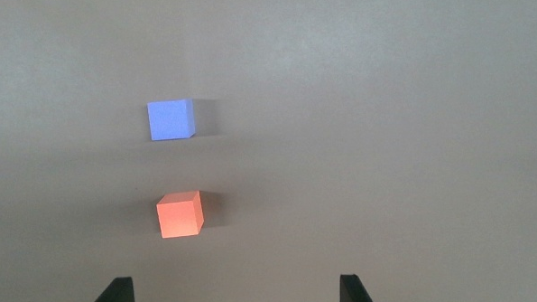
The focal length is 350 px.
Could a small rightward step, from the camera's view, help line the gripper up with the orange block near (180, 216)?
no
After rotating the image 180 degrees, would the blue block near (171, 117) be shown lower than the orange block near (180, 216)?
yes
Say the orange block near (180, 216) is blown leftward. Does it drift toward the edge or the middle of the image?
the edge
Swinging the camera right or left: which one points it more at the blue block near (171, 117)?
left
